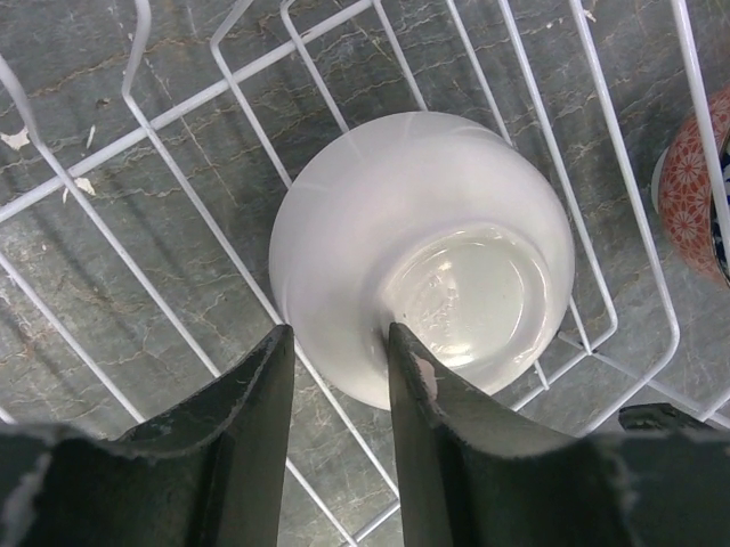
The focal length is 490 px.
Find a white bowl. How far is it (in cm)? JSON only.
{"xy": [423, 238], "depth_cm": 13.9}
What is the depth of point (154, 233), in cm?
18.8
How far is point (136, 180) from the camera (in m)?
0.182
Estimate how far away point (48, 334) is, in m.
0.182
